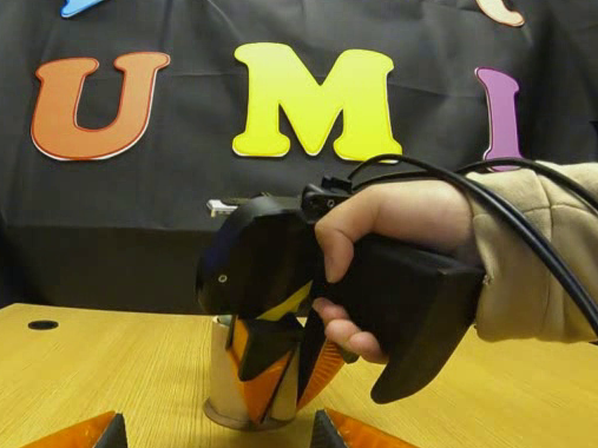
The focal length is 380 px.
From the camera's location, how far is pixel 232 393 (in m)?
0.277

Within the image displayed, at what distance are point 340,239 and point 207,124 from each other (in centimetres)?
58.3

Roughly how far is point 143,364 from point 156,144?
1.527 ft

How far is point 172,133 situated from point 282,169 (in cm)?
22.3

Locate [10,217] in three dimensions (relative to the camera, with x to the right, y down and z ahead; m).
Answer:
(-0.539, -0.031, 0.562)

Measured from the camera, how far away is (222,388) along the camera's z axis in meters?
0.281

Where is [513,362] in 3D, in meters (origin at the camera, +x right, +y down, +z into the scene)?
(0.346, 0.223, 0.481)

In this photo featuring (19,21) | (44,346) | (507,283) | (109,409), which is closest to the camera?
(507,283)

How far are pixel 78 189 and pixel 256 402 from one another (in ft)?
1.878

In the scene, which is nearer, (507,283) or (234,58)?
(507,283)

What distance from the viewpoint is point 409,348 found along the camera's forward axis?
152 mm

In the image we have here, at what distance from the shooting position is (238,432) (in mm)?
267

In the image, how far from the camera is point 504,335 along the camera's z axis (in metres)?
0.161

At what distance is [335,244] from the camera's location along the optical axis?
19.2cm

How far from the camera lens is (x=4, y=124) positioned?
0.559m

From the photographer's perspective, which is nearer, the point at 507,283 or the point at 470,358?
the point at 507,283

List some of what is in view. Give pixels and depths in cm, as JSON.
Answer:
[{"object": "cup", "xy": [221, 387], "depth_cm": 28.1}]

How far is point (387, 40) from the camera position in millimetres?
780
